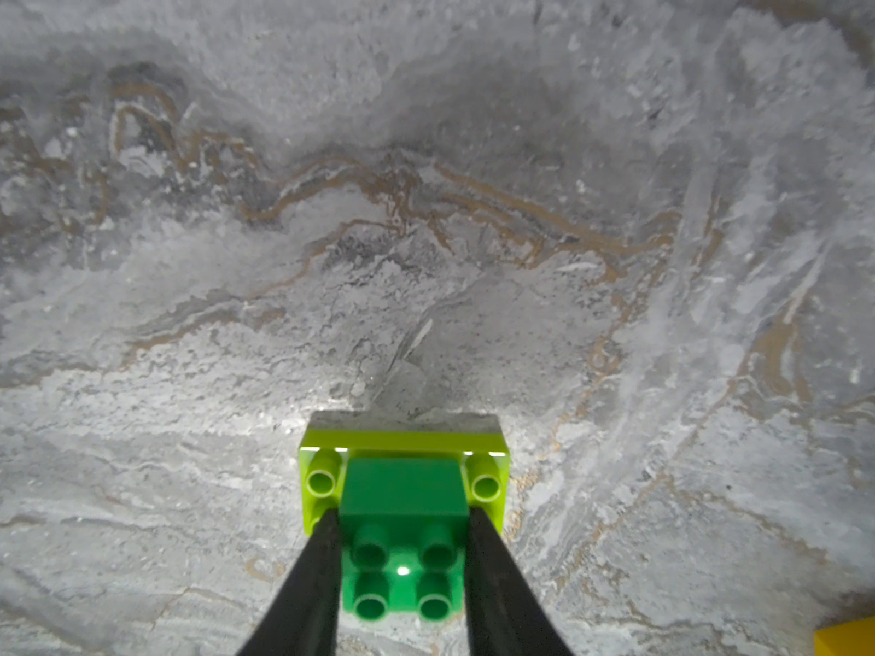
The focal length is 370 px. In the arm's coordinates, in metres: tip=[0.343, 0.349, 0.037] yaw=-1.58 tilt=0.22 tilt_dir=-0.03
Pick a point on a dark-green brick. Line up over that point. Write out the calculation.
Dark-green brick: pixel (403, 487)
Spot straight below the gripper: (409, 531)
Error right in the image ≈ -0.002 m
Error up in the image ≈ 0.012 m
Image right, in the arm's axes = (cos(yaw), sin(yaw)) = (cos(-1.58), sin(-1.58)) = (-0.009, -1.000)
Image up, in the arm's axes = (-sin(yaw), cos(yaw)) = (1.000, -0.009)
Move = error right × image right + error up × image up = -0.002 × (-0.009, -1.000) + 0.012 × (1.000, -0.009) = (0.012, 0.002) m
New position = tip + move = (0.343, 0.349) + (0.012, 0.002) = (0.355, 0.351) m
Distance to move = √(0.012² + 0.002²) = 0.012 m
Lined up before moving (within 0.02 m)? 0.012 < 0.02, so yes
